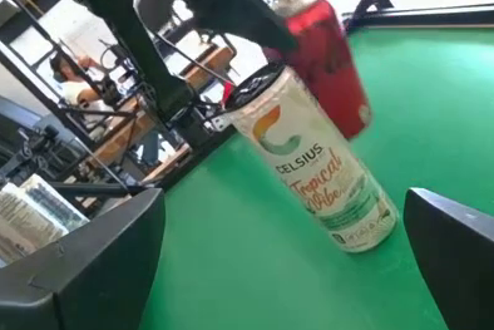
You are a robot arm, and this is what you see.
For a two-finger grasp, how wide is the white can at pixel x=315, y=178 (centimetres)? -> 5
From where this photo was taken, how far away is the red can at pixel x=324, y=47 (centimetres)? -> 30
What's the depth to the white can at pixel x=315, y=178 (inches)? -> 12
